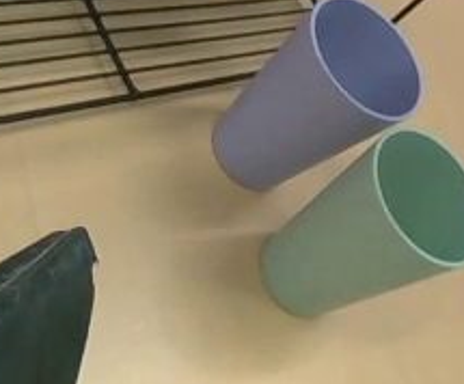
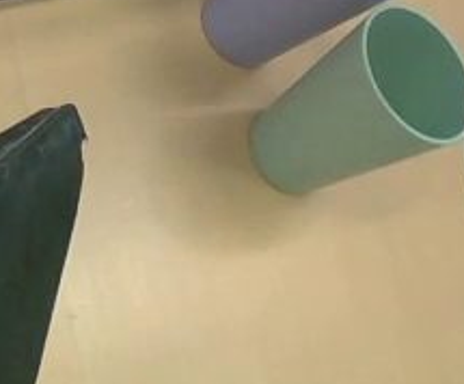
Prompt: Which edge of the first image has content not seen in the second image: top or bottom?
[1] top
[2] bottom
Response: 1

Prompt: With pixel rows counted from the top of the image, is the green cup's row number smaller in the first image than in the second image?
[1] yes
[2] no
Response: 2

